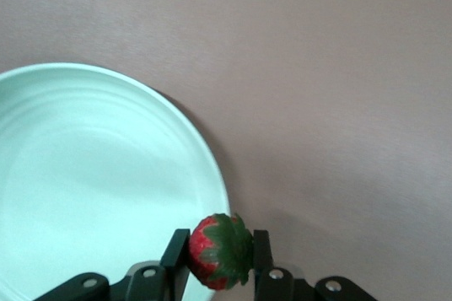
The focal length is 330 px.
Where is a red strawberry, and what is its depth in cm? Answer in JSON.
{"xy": [219, 250], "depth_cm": 13.6}
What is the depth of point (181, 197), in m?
0.22
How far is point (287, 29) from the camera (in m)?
0.22
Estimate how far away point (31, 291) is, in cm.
22.5
